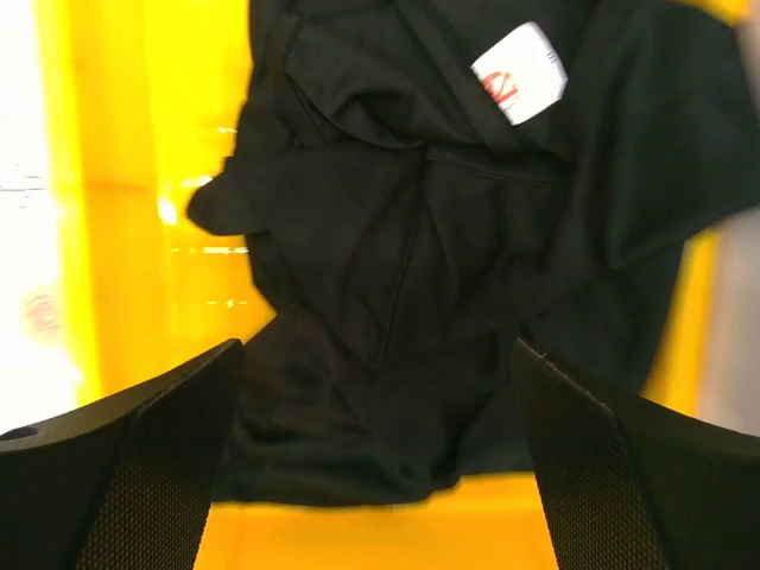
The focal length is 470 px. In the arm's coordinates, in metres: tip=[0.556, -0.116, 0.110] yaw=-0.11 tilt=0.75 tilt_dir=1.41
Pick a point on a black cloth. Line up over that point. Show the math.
Black cloth: pixel (423, 230)
Where the gripper would land: (372, 318)
Error right in the picture ≈ 0.022 m
Error up in the picture ≈ 0.039 m
Picture right, in the arm's axes = (cos(yaw), sin(yaw)) = (cos(-0.11), sin(-0.11)) = (0.994, -0.110)
Picture up, in the arm's axes = (-sin(yaw), cos(yaw)) = (0.110, 0.994)
Move = error right × picture right + error up × picture up = 0.022 × (0.994, -0.110) + 0.039 × (0.110, 0.994) = (0.026, 0.036) m
Target = tip + move = (0.556, -0.116) + (0.026, 0.036) = (0.582, -0.080) m
Distance to move = √(0.026² + 0.036²) = 0.044 m
Already lined up (within 0.02 m)? 0.044 ≥ 0.02, so no
